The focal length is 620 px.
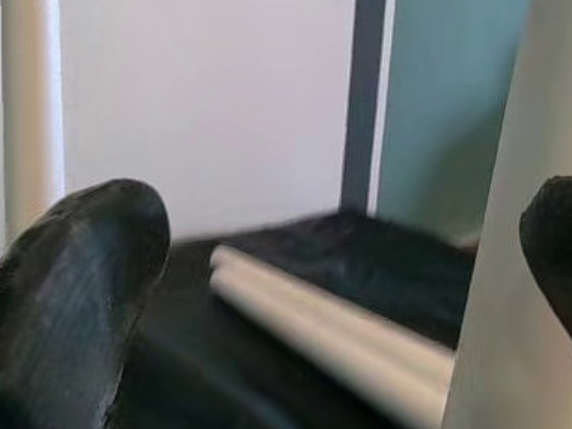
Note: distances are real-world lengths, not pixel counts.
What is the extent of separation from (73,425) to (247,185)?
2.450 feet

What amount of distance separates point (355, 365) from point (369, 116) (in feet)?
1.702

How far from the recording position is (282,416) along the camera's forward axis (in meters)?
0.465

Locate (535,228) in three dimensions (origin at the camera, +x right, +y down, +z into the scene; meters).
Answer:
(0.041, 0.002, 0.098)

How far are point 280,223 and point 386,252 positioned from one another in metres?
0.152

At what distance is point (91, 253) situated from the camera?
7.5 centimetres

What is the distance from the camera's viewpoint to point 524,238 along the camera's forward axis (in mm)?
103

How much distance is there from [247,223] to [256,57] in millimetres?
220

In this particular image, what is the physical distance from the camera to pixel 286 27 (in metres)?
0.815

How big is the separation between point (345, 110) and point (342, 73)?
0.183 feet

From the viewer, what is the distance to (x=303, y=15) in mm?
829

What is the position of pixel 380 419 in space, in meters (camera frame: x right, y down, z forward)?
(0.072, 0.155, 0.473)

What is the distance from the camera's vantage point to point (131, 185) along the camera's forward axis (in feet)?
0.312

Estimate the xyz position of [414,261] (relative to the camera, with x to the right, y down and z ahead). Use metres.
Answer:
(0.173, 0.062, 0.820)

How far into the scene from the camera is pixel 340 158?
2.997 ft

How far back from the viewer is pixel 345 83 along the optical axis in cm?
89.3

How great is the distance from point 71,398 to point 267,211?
770 millimetres

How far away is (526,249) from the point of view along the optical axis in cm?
10.2
